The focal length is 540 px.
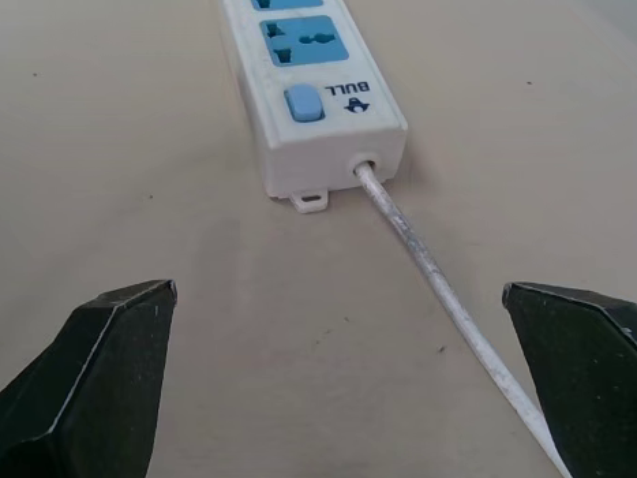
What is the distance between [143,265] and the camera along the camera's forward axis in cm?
18.2

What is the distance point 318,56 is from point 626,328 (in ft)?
0.543

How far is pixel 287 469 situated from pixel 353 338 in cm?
4.7

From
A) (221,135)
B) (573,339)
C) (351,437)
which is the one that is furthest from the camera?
(221,135)

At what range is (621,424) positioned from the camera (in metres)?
0.072

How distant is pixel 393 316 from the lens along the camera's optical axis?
0.585 ft

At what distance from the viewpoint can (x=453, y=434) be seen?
153 mm

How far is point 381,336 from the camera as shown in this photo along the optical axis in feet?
0.569

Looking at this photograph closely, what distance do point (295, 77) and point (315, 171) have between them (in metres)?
0.037

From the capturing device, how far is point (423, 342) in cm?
17.3

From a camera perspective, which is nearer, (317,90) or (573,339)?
(573,339)

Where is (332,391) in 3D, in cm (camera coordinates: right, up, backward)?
(0.4, -4.5, -15.9)

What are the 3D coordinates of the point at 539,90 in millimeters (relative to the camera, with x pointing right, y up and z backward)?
(105, 71, -260)

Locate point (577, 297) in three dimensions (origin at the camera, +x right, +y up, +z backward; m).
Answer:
(0.040, -0.009, -0.084)

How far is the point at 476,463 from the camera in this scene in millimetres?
147

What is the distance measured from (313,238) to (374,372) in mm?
55

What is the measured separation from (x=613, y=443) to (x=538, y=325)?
0.082 feet

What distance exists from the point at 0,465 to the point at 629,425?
0.075m

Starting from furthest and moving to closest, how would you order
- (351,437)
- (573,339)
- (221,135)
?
(221,135), (351,437), (573,339)

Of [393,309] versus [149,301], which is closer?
[149,301]

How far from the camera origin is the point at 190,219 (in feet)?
0.646

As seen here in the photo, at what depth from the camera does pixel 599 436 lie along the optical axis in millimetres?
76
